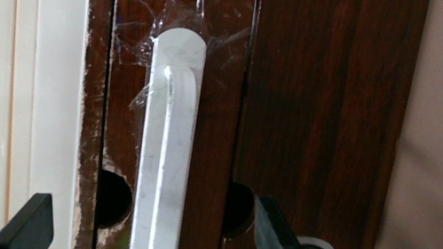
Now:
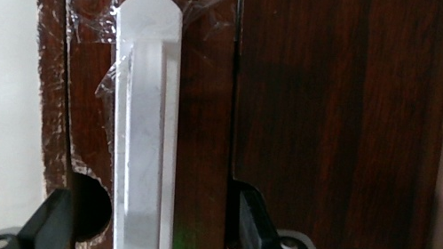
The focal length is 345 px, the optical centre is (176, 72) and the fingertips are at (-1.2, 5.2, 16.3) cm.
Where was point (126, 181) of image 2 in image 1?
[159, 180]
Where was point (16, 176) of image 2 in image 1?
[52, 171]
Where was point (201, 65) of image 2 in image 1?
[216, 88]
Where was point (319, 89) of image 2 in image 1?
[306, 113]
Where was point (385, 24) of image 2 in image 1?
[360, 66]
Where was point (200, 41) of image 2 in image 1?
[217, 69]
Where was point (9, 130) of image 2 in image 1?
[50, 131]
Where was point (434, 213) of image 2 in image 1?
[384, 215]
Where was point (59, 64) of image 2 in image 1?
[101, 80]
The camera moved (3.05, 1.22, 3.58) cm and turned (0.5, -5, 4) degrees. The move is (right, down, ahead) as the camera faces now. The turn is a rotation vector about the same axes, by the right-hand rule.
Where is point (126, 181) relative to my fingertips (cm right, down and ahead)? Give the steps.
In image 1: (159, 180)
Lens distortion: small
With the camera's turn undone = (159, 180) rotated by (-0.5, 5, -4) degrees = (197, 183)
Shift in x = 197 − 126 = 71 px
Pixels from centre = 197 − 176 = 21 px
Depth = (focal length × move right − pixels from centre × move ahead) / shift = (345 × 3.05 − 21 × 3.58) / 71 = (1052.25 − 75.18) / 71 = 977.07 / 71 = 13.8 cm
Right of the camera = (x − centre x) × depth / focal length = (126 − 176) × 13.8 / 345 = -2.0 cm
Down from the camera = (y − centre y) × depth / focal length = (181 − 72) × 13.8 / 345 = 4.4 cm
Offset = (right, down, depth) − fingertips = (-2.0, 4.4, 13.8) − (-1.2, 5.2, 16.3) = (-0.8, -0.8, -2.5) cm
Is that point where the fingertips would close? maybe
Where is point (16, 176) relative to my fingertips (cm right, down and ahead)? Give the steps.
In image 1: (52, 171)
Lens distortion: small
With the camera's turn undone = (52, 171) rotated by (-0.5, 5, -4) degrees = (92, 179)
Shift in x = 92 − 16 = 76 px
Pixels from centre = 92 − 176 = -84 px
Depth = (focal length × move right − pixels from centre × move ahead) / shift = (345 × 3.05 − (-84) × 3.58) / 76 = (1052.25 − (-300.72)) / 76 = 1352.97 / 76 = 17.8 cm
Right of the camera = (x − centre x) × depth / focal length = (16 − 176) × 17.8 / 345 = -8.3 cm
Down from the camera = (y − centre y) × depth / focal length = (176 − 72) × 17.8 / 345 = 5.4 cm
Offset = (right, down, depth) − fingertips = (-8.3, 5.4, 17.8) − (-1.2, 5.2, 16.3) = (-7.1, 0.2, 1.5) cm
Is that point where the fingertips would close? no
